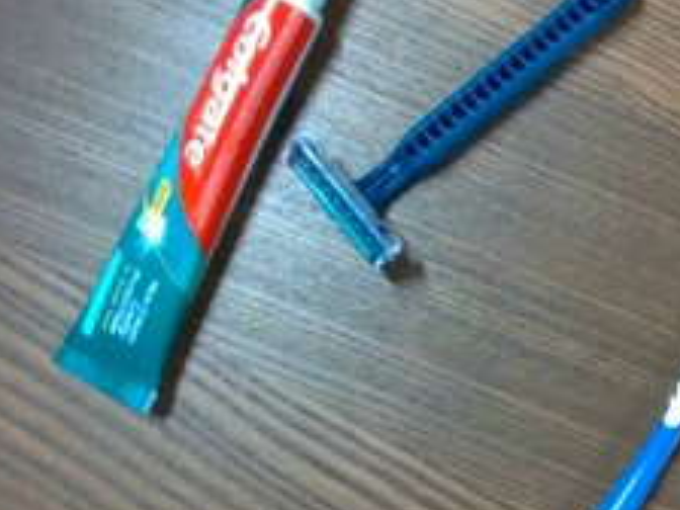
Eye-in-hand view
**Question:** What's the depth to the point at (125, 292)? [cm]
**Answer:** 29.9 cm or so.

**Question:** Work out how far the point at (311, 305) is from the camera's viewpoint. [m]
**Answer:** Close to 0.298 m.

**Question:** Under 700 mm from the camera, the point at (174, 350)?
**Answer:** yes

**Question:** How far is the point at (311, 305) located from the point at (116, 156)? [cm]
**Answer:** Somewhere around 7.4 cm.

